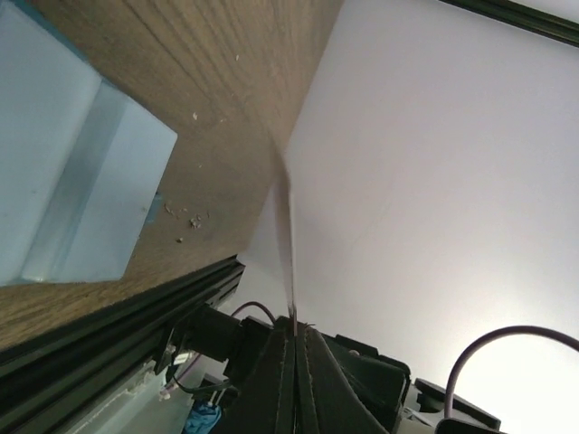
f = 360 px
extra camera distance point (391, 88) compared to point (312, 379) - 73 centimetres
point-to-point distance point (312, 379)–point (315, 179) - 74 centimetres
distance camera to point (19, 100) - 12 centimetres
